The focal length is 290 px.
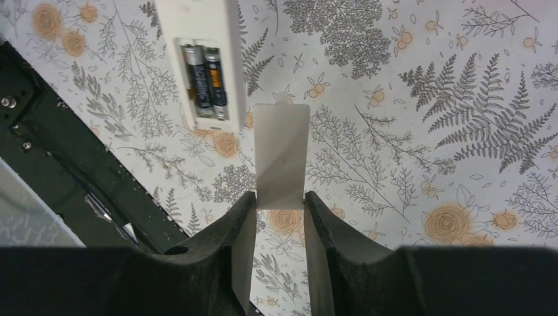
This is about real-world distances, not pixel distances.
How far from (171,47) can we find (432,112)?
0.25 m

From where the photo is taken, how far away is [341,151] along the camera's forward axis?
0.30m

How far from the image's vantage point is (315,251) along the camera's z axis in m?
0.09

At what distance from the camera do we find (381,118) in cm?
29.1

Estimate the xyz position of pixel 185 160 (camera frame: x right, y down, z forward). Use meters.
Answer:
(-0.111, -0.001, 0.331)

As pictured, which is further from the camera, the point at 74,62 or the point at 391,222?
the point at 74,62

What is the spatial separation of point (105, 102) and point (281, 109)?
30.3cm

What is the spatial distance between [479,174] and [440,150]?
0.151ft

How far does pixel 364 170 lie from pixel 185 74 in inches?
8.33

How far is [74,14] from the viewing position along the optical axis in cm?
32.1

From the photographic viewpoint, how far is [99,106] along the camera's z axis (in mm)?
336

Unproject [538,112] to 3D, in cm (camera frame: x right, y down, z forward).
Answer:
(24.5, -4.7, 26.9)

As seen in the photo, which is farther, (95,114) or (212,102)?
(95,114)

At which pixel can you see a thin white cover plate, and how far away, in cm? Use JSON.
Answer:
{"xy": [281, 155], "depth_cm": 13.2}

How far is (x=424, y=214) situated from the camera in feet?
0.99

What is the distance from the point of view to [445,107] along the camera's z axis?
28.0 cm

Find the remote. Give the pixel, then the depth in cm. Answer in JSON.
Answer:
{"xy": [201, 40], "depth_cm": 14.0}

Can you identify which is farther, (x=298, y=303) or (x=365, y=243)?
(x=298, y=303)

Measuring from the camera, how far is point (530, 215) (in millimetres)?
285
